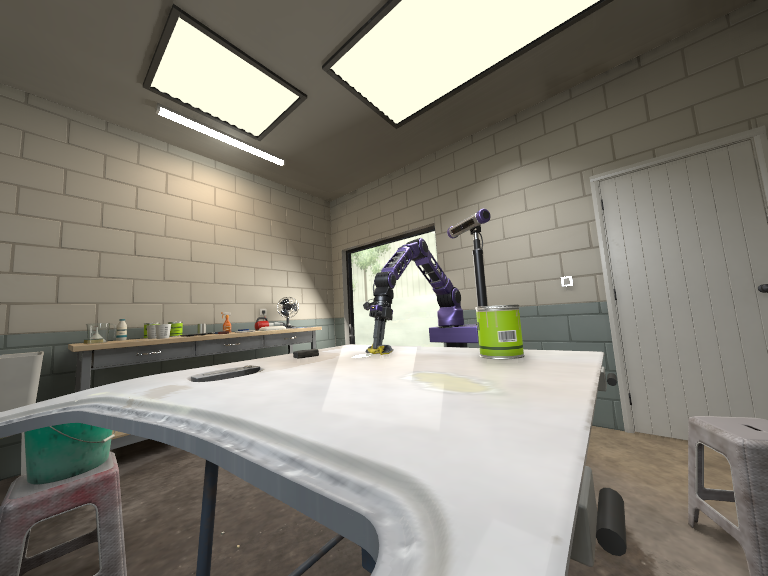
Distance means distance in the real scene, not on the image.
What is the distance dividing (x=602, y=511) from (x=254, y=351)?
11.827ft

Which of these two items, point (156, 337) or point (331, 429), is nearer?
point (331, 429)

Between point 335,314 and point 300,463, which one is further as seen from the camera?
point 335,314

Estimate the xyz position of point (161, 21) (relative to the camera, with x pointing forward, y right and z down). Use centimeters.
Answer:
(173.4, -140.0, -167.7)

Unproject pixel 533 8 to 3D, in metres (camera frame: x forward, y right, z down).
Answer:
(1.769, 0.960, -1.794)

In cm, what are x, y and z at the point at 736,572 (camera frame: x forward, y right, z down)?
(98.4, 125.9, 101.6)

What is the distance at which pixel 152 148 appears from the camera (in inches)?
109.13

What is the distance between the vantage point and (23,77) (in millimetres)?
2057

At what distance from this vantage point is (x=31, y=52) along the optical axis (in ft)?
6.166

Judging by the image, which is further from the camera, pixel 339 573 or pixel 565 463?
pixel 339 573

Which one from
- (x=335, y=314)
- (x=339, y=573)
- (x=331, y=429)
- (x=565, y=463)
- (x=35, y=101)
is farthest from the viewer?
(x=335, y=314)

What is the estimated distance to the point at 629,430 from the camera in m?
2.089

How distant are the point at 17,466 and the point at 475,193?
437.4 cm

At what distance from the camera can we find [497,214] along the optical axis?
110.26 inches

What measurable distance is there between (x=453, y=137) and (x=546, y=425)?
10.961 ft

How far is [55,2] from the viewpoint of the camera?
1.604m

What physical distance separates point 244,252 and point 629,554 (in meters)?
3.808

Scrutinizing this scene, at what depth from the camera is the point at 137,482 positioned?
178.5cm

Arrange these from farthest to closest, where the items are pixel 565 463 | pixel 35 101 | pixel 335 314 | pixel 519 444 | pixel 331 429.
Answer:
pixel 335 314 → pixel 35 101 → pixel 331 429 → pixel 519 444 → pixel 565 463

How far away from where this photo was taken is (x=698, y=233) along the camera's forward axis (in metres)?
1.924

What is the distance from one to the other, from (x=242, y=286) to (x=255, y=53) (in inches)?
89.17

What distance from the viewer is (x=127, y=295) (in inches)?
98.76

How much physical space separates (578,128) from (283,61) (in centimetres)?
247.8
